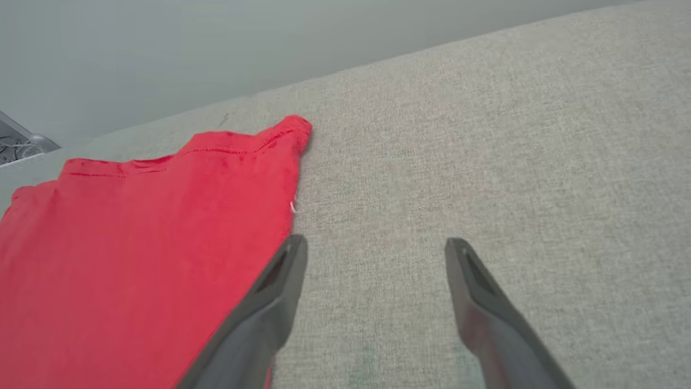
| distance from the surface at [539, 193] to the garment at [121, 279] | 28 centimeters |
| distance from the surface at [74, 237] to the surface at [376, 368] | 28 centimeters |
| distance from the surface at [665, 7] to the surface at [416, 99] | 23 centimeters |
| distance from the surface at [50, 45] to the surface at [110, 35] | 12 centimeters |
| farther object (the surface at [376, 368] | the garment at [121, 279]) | the garment at [121, 279] |
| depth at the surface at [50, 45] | 56 centimeters |
